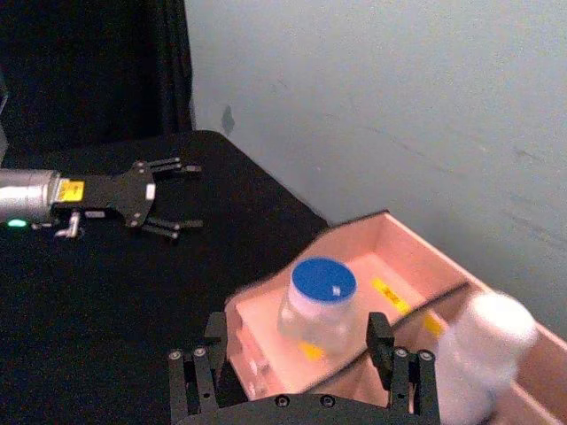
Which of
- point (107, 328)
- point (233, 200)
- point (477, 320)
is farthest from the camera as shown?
point (233, 200)

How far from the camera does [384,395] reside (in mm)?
251

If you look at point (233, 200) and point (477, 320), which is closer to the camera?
point (477, 320)

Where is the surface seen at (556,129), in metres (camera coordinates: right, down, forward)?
(0.230, -0.069, 0.288)

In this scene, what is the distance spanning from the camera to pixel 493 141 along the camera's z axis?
33.3 centimetres

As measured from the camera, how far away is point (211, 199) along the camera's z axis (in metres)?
0.621

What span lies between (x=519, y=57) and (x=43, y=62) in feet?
2.823

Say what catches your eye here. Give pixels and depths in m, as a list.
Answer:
- tiered storage box [267,311]: 0.319 m
- white bottle [482,345]: 0.194 m
- blue lid [322,296]: 0.250 m

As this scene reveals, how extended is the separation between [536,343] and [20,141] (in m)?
0.964

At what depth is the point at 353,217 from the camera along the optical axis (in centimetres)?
54.3

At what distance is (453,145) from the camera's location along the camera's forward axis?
1.212ft

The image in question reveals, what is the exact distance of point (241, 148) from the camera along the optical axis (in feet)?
2.645

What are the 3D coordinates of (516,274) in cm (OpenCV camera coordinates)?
(23.8, 6.2, 35.0)

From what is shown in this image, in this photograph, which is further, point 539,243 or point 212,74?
point 212,74

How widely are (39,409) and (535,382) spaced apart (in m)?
0.421

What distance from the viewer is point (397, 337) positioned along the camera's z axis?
10.68 inches

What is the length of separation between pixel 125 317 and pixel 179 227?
134 millimetres

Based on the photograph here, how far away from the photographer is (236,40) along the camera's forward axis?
2.260ft
